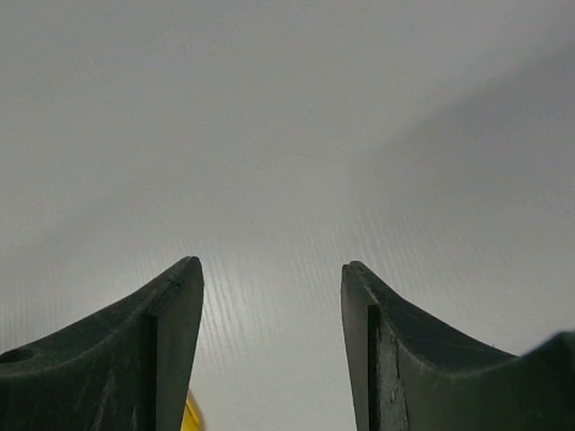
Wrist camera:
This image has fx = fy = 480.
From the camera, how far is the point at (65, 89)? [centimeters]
40.8 centimeters.
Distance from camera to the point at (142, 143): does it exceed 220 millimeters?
Yep.
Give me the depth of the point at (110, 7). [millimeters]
411 millimeters.
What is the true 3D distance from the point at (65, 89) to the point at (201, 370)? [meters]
0.268 meters.
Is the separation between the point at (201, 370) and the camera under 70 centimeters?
Yep.
